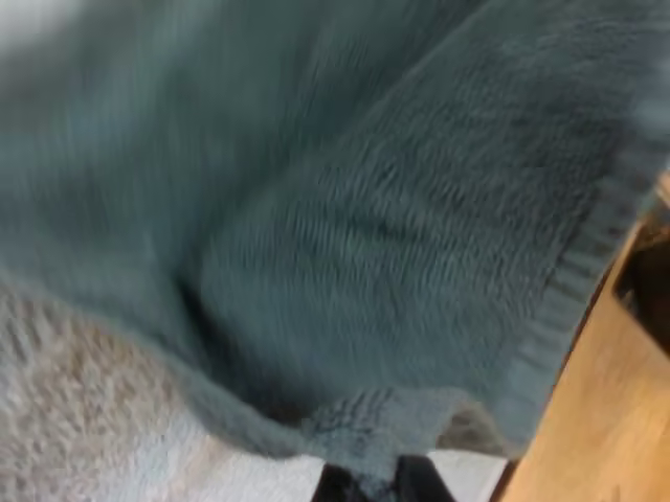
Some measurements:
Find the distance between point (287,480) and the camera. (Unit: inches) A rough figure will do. Depth: 11 in.
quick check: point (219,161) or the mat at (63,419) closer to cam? Looks like the mat at (63,419).
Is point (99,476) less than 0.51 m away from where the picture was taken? yes
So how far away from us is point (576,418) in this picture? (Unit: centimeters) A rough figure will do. It's roughly 38 cm from the lens.
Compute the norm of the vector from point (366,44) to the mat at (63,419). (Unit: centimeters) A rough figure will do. Around 21 cm.
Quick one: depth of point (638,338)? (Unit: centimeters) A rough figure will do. The depth is 42 cm.
